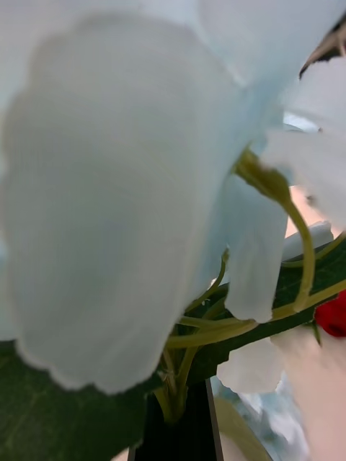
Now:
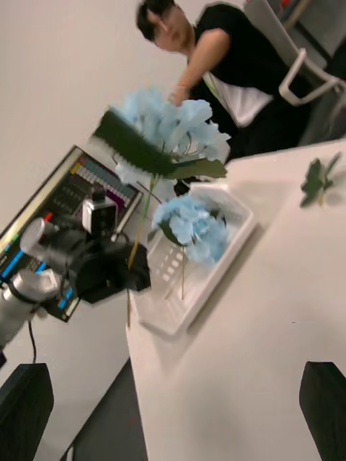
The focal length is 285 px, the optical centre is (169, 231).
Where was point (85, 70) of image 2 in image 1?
out of view
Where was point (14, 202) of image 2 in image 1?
out of view
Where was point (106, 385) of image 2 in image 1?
out of view
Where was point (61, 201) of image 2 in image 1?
out of view
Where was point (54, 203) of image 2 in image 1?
out of view
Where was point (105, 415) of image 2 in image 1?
out of view
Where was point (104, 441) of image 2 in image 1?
out of view
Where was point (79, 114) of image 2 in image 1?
out of view
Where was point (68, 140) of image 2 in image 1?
out of view
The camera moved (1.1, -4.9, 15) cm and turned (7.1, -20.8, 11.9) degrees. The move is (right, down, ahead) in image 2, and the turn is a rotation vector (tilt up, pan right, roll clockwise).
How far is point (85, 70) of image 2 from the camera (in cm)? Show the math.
Match in image 1: out of view, so can't triangulate
Estimated depth ≈ 218.0 cm
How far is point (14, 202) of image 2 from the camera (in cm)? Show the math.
Match in image 1: out of view, so can't triangulate
Estimated depth ≈ 222.3 cm
